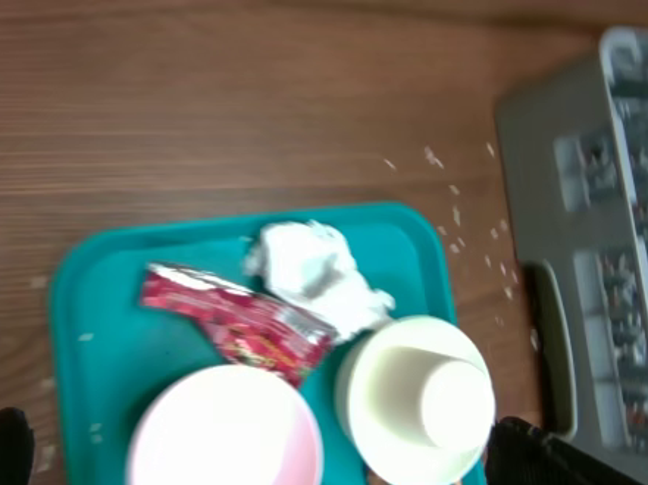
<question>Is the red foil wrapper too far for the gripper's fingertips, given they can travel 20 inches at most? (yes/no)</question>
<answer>No.</answer>
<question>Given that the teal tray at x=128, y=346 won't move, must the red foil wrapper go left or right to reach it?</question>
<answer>Left.</answer>
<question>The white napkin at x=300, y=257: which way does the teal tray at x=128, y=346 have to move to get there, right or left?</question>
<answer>Right.</answer>
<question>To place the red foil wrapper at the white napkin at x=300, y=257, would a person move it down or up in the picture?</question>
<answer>Up.</answer>
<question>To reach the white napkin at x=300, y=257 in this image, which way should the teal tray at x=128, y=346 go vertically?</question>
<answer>Up.</answer>
